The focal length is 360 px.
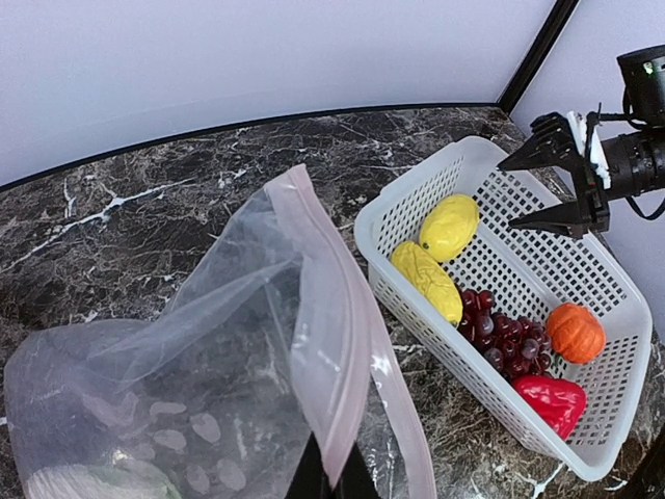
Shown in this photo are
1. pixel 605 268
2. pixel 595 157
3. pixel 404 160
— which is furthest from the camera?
pixel 404 160

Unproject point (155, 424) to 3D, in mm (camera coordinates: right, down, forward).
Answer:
(-154, 159, 275)

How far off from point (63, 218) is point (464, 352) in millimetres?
456

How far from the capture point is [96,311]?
12.36 inches

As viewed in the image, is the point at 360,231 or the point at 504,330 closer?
the point at 360,231

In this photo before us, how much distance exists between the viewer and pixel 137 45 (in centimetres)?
34.2

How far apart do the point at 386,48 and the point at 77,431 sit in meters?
0.635

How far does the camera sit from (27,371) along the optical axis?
25.6 cm

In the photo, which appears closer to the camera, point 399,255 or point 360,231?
point 360,231

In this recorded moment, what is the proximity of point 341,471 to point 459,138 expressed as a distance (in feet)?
1.999

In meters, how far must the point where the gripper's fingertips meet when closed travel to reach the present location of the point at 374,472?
0.245

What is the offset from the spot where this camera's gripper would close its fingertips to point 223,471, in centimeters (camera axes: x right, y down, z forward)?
(-9.1, 14.1, 17.4)

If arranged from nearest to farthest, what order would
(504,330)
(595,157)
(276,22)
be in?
(595,157)
(504,330)
(276,22)

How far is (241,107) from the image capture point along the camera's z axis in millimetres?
493

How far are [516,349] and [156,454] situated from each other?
1.182 feet

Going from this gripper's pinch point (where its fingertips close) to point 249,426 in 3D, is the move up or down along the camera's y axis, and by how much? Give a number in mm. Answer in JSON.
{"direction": "down", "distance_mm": 106}

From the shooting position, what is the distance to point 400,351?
35.4 cm

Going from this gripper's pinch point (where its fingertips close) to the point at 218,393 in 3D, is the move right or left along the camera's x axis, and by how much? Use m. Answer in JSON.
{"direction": "left", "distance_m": 0.101}

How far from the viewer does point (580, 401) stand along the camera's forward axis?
0.272 m

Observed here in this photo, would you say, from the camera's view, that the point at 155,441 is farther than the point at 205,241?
No

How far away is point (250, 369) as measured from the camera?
32.5 centimetres

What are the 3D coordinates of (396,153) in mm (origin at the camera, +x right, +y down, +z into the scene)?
(109, -146, 514)

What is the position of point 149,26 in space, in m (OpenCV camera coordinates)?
(-0.206, -0.264, 0.328)

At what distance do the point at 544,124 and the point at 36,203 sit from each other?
0.559 meters

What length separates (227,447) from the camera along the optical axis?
0.280 meters

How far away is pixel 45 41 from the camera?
10.68 inches

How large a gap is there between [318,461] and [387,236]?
11.76 inches
